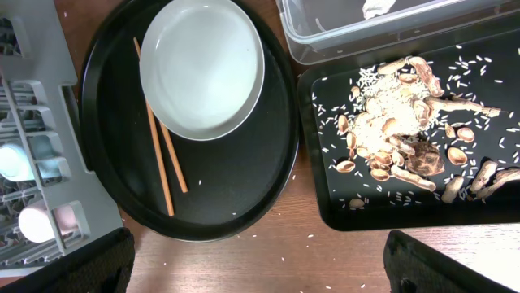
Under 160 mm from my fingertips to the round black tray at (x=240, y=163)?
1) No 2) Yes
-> 1
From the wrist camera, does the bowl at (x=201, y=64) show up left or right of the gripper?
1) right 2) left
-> 2
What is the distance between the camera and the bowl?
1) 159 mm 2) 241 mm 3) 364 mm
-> 3
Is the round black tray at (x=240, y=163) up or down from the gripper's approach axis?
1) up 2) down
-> 2
